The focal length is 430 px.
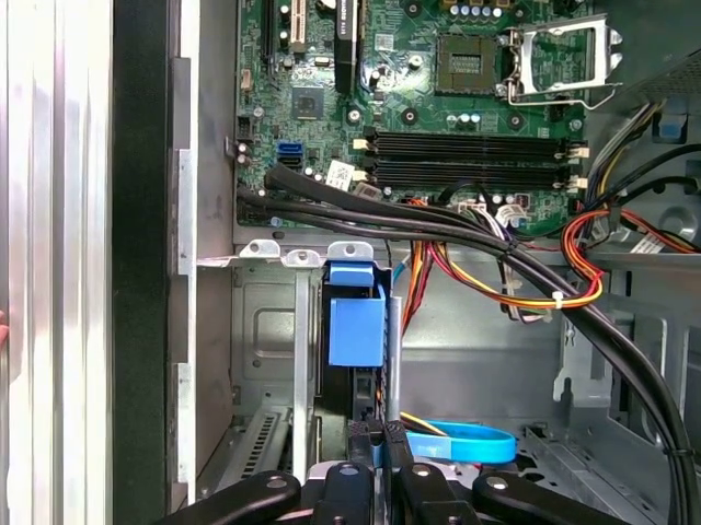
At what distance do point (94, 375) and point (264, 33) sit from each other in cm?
27.8

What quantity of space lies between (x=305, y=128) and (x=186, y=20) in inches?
6.01

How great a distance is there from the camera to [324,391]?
0.171 m

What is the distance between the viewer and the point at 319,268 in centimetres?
16.9

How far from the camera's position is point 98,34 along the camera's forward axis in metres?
0.310

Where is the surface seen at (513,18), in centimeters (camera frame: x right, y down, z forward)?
(11.4, -17.5, 30.0)

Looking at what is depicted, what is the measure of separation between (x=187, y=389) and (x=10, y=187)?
267mm

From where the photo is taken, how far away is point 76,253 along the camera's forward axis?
31.7 centimetres

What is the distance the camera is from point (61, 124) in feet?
1.026

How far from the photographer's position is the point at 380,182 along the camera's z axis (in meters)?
0.295

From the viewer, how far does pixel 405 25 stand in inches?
11.86

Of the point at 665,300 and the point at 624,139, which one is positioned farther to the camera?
the point at 624,139

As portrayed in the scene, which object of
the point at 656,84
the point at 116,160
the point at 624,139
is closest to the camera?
the point at 116,160

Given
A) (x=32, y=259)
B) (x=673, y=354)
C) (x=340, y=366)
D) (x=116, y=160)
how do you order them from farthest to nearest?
(x=32, y=259)
(x=673, y=354)
(x=340, y=366)
(x=116, y=160)

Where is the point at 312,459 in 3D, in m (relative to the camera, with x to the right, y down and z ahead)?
(-0.015, 0.077, 0.173)

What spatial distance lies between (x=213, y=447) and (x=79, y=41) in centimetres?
30.0

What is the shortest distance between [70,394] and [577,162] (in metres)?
0.405

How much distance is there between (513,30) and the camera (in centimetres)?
29.8

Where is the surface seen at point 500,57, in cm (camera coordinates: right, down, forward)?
(10.5, -14.8, 30.2)

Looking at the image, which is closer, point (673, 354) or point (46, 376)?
point (673, 354)

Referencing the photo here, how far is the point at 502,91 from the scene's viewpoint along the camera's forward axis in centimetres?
30.2

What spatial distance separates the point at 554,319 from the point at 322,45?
0.866 feet

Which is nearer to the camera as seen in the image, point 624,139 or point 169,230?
point 169,230
